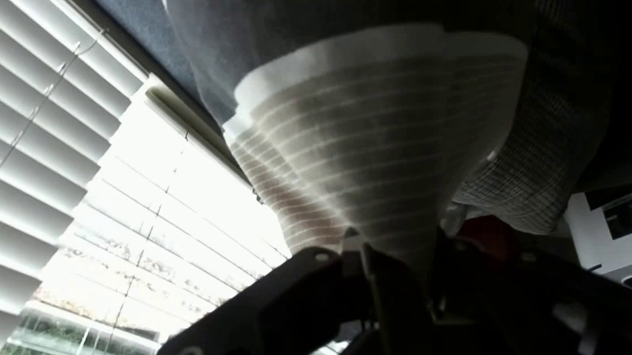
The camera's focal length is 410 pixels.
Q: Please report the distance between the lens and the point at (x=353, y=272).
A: 12.0 cm
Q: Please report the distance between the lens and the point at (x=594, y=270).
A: 118.6 cm
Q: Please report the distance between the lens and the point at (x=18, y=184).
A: 50.0 cm
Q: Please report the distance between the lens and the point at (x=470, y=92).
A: 12.7 cm
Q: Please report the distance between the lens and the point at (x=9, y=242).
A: 48.1 cm
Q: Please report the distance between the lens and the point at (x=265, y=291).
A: 10.4 cm
